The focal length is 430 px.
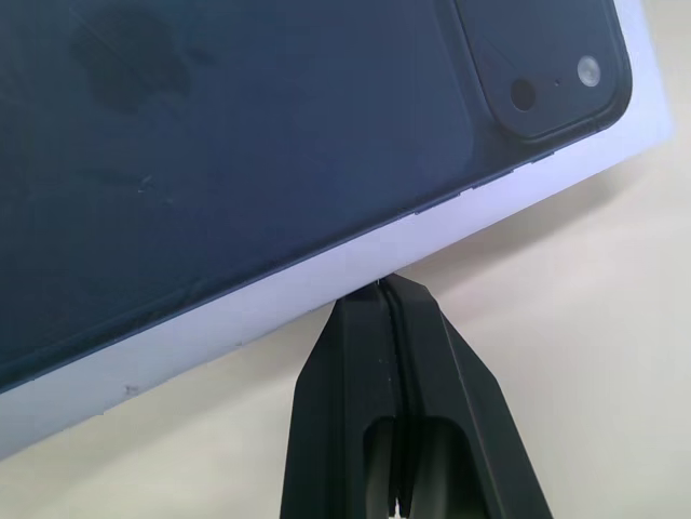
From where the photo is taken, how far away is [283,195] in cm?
8.0

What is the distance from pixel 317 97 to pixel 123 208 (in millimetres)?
41

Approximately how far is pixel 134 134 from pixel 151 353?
3.9cm

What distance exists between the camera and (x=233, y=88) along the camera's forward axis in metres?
0.08

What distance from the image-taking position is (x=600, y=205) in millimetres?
128

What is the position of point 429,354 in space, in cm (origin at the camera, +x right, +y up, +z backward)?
(1.4, -1.5, -6.7)

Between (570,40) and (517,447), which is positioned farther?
(570,40)

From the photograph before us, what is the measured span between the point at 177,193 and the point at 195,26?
31mm

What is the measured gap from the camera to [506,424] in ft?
0.20

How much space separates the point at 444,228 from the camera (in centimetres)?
8.8

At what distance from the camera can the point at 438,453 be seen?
0.06 m

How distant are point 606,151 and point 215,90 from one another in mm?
93

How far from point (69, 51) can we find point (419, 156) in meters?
0.07

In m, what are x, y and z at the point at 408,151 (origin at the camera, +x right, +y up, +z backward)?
(0.014, 0.022, -0.086)

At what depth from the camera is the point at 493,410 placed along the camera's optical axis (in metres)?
0.06

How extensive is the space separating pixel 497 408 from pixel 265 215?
1.99 inches

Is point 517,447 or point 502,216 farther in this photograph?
point 502,216

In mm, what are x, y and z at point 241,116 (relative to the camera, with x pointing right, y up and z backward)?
(-18, 27, -79)

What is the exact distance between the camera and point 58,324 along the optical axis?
0.07 metres

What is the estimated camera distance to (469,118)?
8.9cm

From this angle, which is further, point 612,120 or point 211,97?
point 612,120
